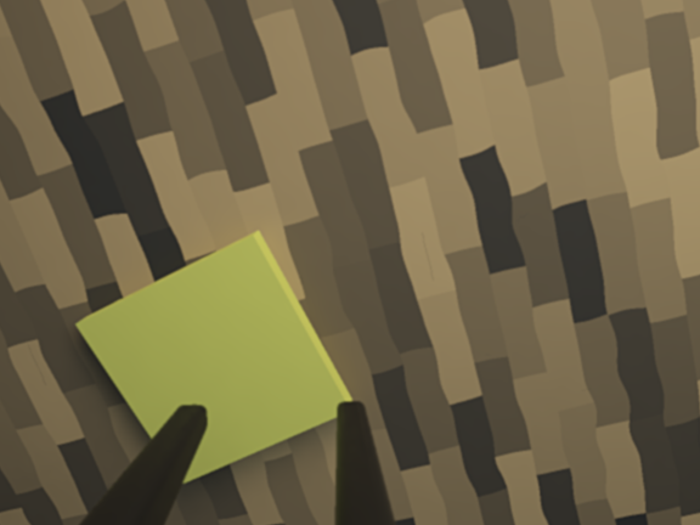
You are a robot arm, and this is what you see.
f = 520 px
1. I'd like to know which is nearer the camera: the spot at pixel column 100, row 473 or the spot at pixel column 526, row 50. Return JSON.
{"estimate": "spot at pixel column 526, row 50"}
2. From this vantage point, how far off is the tile seen at column 219, row 354? (in inches) Return JSON.
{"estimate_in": 8.3}
3. Depth to the spot at pixel column 529, row 185, please. (in inches) Return JSON.
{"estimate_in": 7.8}
